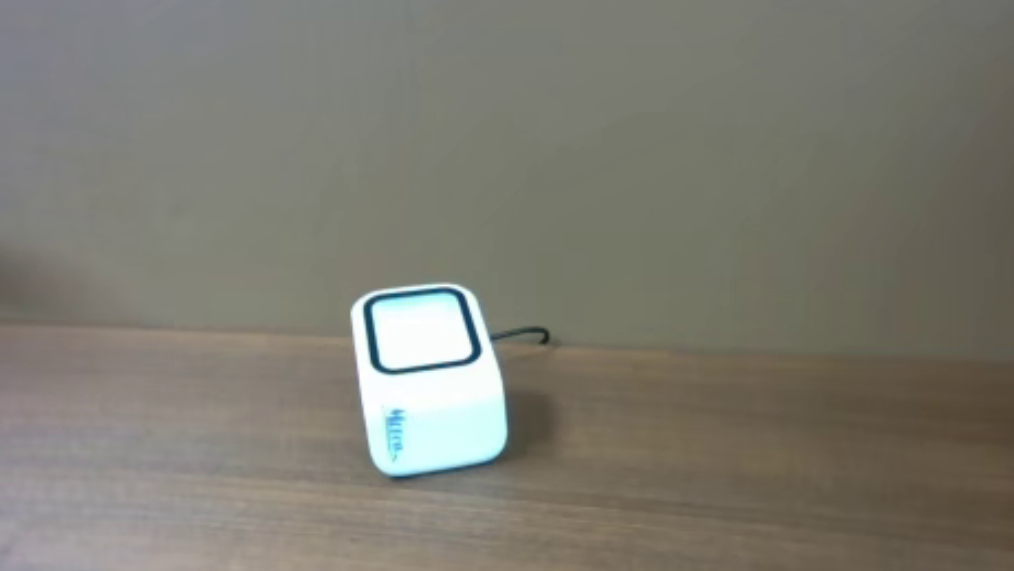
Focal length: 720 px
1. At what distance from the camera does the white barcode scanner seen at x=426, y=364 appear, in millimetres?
The white barcode scanner seen at x=426, y=364 appears at a camera distance of 461 millimetres.
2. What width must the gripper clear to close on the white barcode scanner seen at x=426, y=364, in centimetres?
The real-world width of the white barcode scanner seen at x=426, y=364 is close to 8.9 centimetres.
